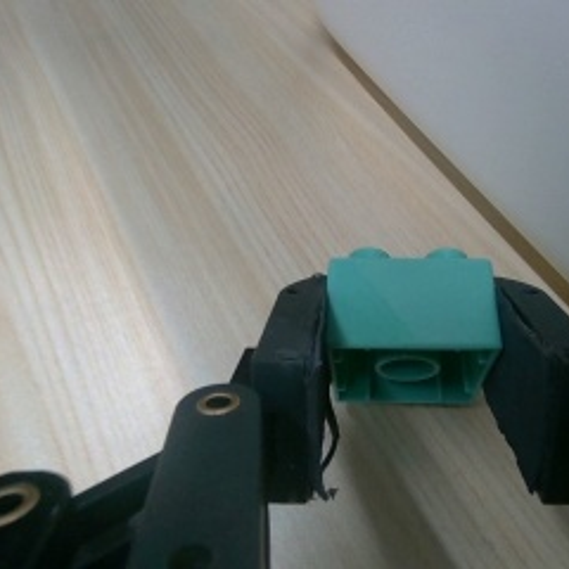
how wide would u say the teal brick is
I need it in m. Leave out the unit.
0.027
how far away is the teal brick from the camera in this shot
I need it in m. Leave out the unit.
0.081
